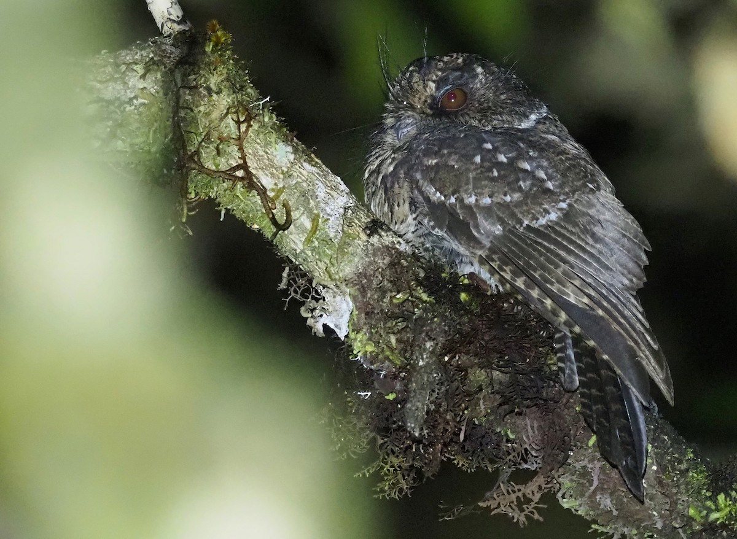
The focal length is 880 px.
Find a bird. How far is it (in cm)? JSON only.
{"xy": [526, 231], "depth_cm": 31.1}
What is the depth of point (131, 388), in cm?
24.6
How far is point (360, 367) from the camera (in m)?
0.299
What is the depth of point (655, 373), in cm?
28.7
